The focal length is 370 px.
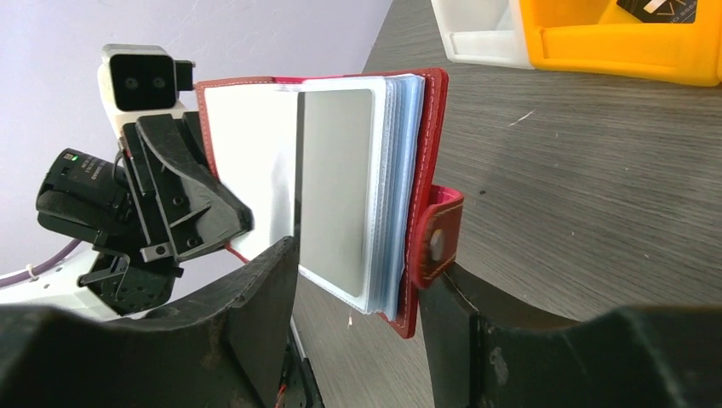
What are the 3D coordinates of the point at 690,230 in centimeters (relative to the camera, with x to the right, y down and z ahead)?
(16.7, 1.3, 18.6)

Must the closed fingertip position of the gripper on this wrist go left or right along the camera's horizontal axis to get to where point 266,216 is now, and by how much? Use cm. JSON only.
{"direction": "left", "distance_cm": 4.5}

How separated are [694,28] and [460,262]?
209 mm

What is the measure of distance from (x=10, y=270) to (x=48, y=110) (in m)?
0.291

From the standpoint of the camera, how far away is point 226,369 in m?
0.070

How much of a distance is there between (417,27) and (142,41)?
442 mm

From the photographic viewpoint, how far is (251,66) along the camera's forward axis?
660 millimetres

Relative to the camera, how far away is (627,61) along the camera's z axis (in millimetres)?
205

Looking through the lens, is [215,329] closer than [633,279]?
Yes

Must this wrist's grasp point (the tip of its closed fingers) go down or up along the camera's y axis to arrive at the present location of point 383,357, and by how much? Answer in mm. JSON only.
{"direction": "down", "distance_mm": 135}

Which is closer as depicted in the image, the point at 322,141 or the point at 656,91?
the point at 322,141

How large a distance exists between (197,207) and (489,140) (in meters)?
0.248

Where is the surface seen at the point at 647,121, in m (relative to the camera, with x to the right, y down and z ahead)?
(0.171, -0.050, 0.219)

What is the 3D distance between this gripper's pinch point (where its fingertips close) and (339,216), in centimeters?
1.6

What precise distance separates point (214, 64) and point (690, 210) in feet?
2.202

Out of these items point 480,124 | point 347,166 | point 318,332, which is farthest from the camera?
point 318,332

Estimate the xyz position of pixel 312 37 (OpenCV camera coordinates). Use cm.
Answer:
(-9.3, -31.0, 67.7)

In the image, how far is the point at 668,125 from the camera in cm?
20.9

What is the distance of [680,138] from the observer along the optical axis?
20.2 cm

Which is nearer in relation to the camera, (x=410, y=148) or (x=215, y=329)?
(x=215, y=329)

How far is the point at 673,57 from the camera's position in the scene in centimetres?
18.1

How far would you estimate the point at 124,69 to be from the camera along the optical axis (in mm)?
249

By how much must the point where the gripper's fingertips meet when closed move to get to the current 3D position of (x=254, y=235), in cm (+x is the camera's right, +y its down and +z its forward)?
(-5.5, 0.0, 4.8)

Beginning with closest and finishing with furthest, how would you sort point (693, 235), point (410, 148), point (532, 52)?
1. point (410, 148)
2. point (693, 235)
3. point (532, 52)

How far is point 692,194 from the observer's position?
0.189 m

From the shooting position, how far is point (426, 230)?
10.5 cm

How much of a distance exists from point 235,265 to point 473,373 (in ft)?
2.561
